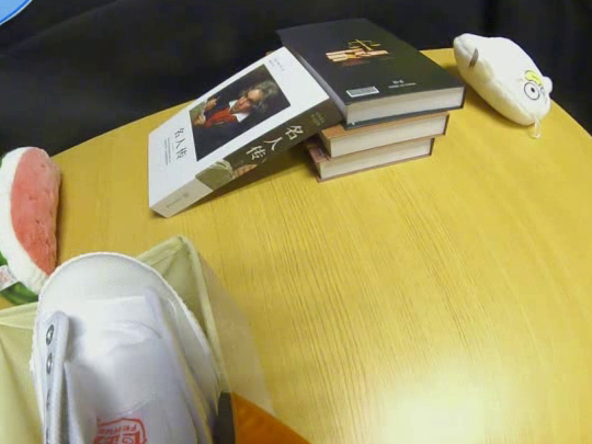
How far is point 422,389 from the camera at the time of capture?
1.001 ft

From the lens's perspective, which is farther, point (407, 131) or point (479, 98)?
point (479, 98)

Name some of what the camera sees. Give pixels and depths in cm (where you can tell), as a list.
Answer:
- open storage box [8, 363]
- white book [238, 131]: 41.2 cm
- white shoe [121, 374]
- white plush toy [504, 78]
- watermelon-slice plush [14, 223]: 36.9 cm
- wooden table [433, 308]: 35.1 cm

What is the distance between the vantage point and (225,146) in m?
0.409

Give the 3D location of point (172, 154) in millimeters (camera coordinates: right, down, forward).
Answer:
(-161, -108, 457)

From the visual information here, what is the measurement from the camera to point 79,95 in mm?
560

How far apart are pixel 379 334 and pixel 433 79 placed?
13.49 inches

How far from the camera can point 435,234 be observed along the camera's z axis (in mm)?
401

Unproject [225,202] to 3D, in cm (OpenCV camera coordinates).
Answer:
(-9.1, -3.0, 46.4)

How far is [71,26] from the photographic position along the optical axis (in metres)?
0.452

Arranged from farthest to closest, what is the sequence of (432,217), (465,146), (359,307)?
(465,146), (432,217), (359,307)

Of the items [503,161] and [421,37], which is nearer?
[503,161]

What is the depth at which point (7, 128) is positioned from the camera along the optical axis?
0.525 meters

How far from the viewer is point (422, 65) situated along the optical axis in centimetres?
41.3

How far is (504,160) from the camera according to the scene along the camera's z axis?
454 mm

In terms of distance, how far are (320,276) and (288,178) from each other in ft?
0.530

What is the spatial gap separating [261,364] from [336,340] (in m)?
0.081

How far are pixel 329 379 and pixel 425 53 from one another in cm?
73.6
